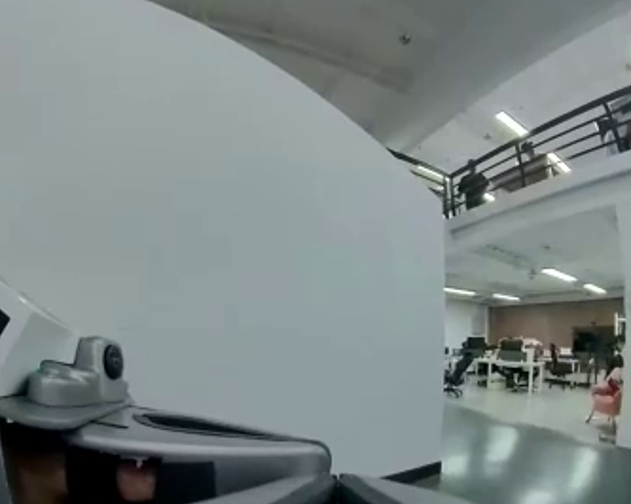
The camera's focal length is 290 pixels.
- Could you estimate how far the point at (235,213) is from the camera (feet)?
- 4.7ft
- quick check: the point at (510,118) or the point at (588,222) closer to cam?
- the point at (588,222)
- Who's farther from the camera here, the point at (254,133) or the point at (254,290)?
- the point at (254,133)
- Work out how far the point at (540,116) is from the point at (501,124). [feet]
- 2.9ft
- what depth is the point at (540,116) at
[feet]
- 16.9ft
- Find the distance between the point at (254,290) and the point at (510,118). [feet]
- 21.9ft
